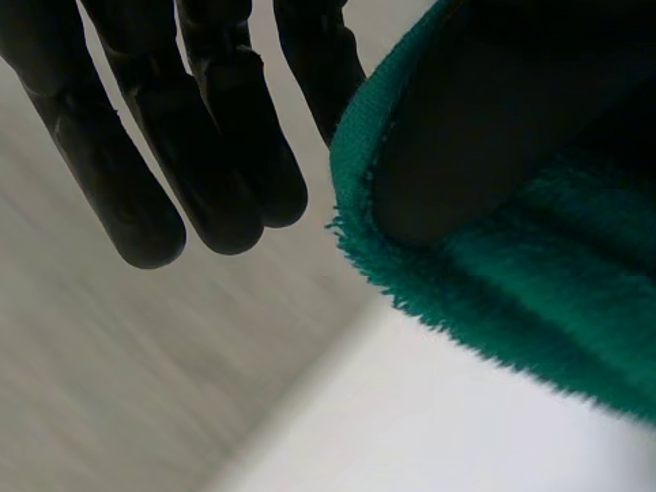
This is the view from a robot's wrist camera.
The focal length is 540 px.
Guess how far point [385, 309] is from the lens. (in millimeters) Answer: Roughly 621 mm.
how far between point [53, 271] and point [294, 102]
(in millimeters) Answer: Straight line: 363 mm.
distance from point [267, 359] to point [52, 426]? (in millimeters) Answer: Roughly 227 mm.
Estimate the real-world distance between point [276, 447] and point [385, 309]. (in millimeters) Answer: 204 mm
